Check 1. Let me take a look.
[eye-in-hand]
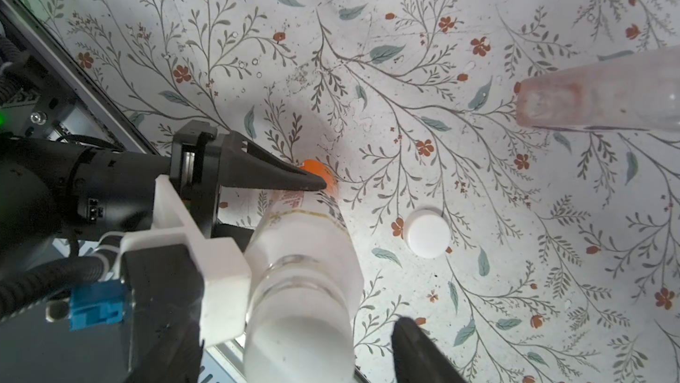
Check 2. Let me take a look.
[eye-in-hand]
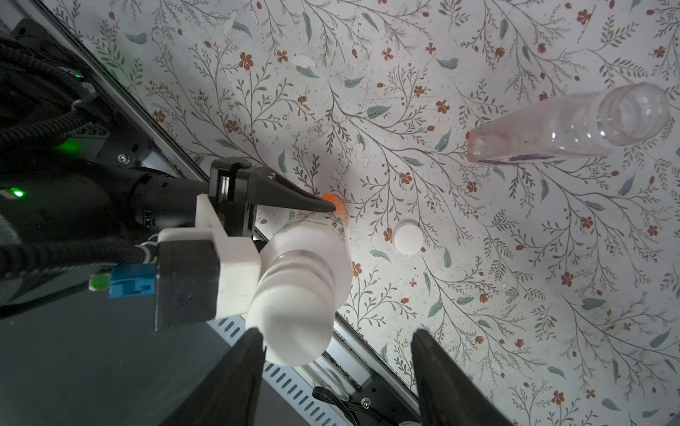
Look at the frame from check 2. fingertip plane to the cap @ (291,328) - 0.7 cm
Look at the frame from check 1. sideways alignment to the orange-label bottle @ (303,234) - Right by 0.2 cm
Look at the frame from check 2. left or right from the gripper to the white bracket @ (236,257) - Left
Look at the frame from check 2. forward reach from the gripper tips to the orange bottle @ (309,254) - 4.1 cm
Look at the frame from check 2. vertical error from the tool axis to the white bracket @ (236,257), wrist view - Up by 1.4 cm
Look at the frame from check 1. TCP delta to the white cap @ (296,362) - Left by 0.1 cm; down by 1.5 cm; forward by 0.2 cm
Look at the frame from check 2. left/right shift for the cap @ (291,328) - Left by 2.1 cm
